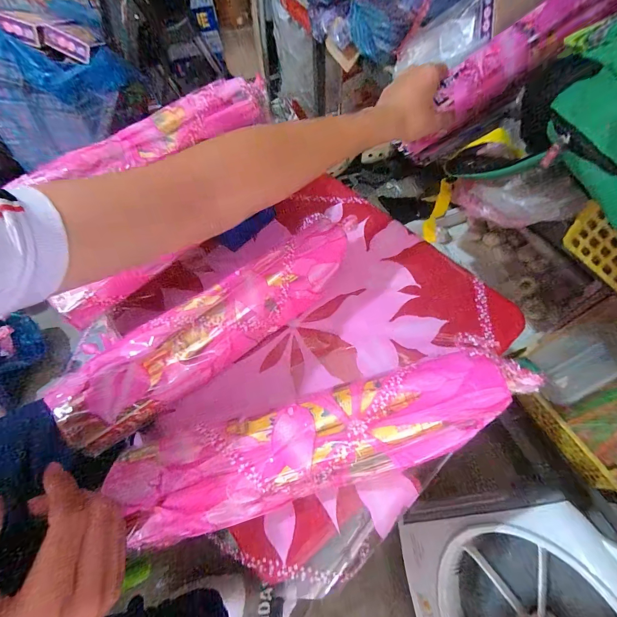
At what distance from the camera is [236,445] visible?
278 millimetres

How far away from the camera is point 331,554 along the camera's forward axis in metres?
0.286

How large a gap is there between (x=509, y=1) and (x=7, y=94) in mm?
1050

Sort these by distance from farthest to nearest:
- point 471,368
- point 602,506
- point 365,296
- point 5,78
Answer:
point 5,78, point 602,506, point 365,296, point 471,368

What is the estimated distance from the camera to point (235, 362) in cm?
38.7

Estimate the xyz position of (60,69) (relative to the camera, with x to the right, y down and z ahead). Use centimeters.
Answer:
(-55.2, -53.1, 68.2)

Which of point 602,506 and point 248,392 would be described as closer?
point 248,392

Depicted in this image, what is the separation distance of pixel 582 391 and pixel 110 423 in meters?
0.774

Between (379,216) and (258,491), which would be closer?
(258,491)

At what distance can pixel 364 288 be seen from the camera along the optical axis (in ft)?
1.449

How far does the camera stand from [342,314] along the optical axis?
1.374 feet

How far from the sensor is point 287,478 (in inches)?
10.49

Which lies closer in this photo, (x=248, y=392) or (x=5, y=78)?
(x=248, y=392)

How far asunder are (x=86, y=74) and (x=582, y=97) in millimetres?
926

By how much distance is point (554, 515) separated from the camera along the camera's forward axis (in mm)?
468

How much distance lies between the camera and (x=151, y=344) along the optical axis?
33.6cm

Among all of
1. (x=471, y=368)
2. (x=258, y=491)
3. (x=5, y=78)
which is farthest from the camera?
(x=5, y=78)

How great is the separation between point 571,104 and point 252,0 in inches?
63.60

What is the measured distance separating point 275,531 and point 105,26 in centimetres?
125.3

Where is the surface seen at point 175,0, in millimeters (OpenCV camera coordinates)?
(-346, -799, 794)

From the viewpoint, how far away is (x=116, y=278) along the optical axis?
359 millimetres

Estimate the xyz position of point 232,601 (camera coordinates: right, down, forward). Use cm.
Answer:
(-15.3, 58.6, 61.3)

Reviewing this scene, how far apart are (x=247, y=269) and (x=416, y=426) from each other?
0.841ft
